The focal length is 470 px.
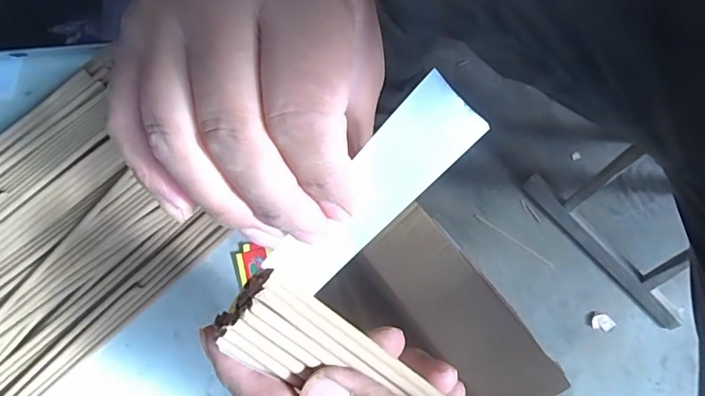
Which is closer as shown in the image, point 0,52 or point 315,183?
point 315,183

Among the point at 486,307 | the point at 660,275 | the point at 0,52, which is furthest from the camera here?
the point at 660,275

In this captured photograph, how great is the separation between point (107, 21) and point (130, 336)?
0.256 m

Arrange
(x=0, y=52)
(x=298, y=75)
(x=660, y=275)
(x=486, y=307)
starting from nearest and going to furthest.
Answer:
(x=298, y=75), (x=0, y=52), (x=486, y=307), (x=660, y=275)

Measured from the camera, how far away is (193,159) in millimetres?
148

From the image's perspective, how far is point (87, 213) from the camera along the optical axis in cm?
33.5

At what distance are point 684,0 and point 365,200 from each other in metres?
0.384

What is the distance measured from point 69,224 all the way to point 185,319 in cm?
10.3

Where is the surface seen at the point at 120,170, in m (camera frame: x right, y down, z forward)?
(-0.163, -0.020, 0.338)

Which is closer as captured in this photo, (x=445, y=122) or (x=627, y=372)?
(x=445, y=122)

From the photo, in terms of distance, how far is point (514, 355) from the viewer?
0.482 m

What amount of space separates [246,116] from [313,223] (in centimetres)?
4.5

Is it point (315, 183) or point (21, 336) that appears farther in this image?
point (21, 336)

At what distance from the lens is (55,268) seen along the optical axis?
337 millimetres

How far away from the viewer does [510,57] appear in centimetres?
44.0

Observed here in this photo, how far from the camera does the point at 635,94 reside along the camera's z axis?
40.9 cm

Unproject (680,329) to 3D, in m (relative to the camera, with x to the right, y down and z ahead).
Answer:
(0.513, 0.206, 0.714)

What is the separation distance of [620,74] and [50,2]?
50.2 cm

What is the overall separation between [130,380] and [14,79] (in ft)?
0.880

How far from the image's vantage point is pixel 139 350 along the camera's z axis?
0.345 meters

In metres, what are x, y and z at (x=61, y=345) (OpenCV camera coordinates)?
(-0.201, 0.102, 0.337)

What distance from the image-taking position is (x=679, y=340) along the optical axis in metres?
0.720

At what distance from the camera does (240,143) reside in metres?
0.141
